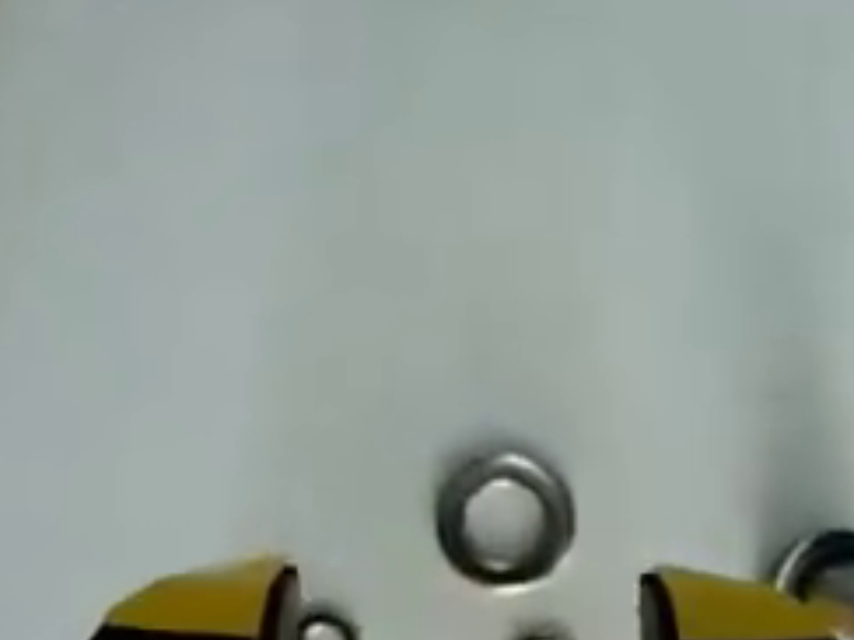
Question: how wide the washer near (x=498, y=466) is? A rough figure will do.
Answer: 3 cm.

Question: Guess how far the washer near (x=498, y=466) is from the lens. A rough figure will do.
Answer: 18 cm.

